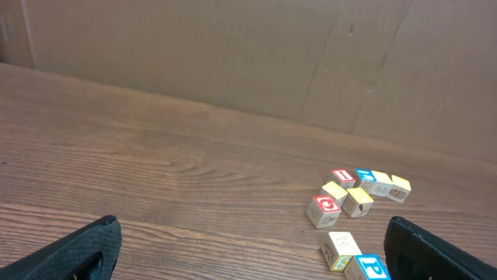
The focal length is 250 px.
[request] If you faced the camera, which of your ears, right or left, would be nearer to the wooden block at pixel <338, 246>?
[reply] left
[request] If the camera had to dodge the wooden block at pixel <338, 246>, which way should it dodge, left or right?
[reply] left
